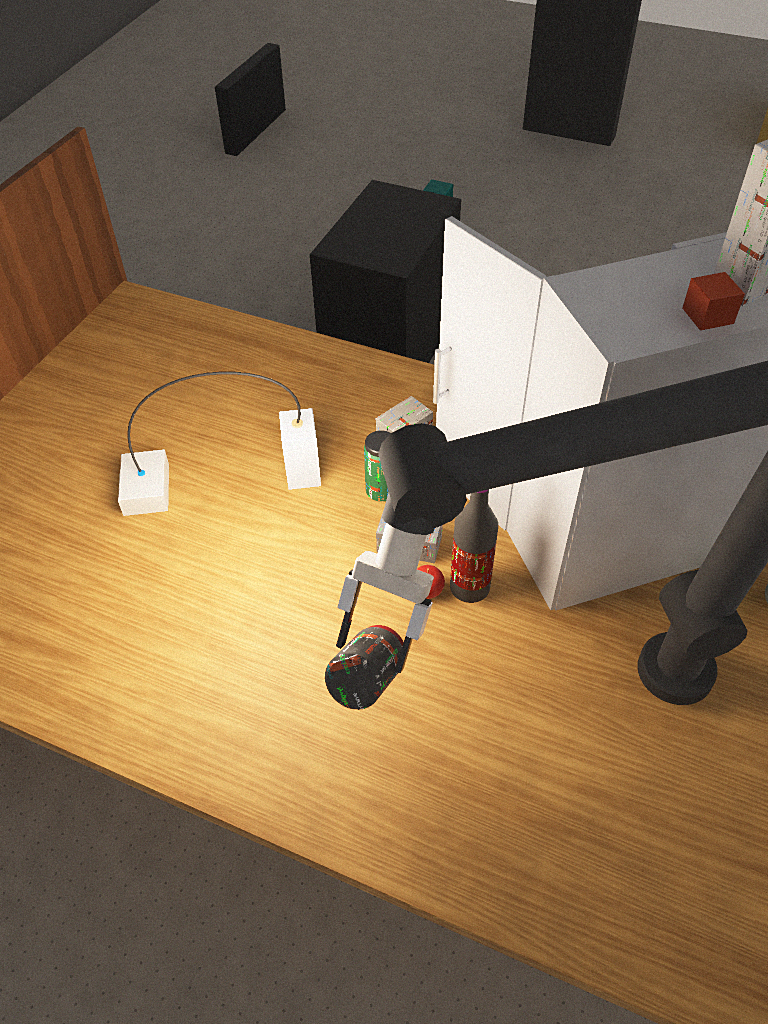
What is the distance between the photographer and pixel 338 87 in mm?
4639

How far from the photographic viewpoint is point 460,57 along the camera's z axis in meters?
4.85

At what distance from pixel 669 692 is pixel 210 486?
980mm

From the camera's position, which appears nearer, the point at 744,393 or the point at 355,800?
the point at 744,393

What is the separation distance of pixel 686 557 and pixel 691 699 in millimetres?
283

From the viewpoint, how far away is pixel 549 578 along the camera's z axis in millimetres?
1602

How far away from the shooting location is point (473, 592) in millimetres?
1627

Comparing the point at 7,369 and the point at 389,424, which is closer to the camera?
the point at 389,424

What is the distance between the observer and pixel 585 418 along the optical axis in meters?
1.11

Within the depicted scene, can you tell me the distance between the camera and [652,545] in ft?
5.17

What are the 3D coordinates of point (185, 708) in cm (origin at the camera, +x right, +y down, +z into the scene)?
(-34.0, 33.7, 152.0)

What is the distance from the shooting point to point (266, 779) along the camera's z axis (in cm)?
143.7

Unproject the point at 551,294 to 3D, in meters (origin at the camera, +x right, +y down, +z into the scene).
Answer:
(0.245, -0.318, 1.299)

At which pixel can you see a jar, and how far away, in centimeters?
(364, 667), 123.5 centimeters

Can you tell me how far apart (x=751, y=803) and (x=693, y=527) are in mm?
468

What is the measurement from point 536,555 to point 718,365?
51.2 cm

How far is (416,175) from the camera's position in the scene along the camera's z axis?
4063 mm

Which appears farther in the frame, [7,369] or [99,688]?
[7,369]
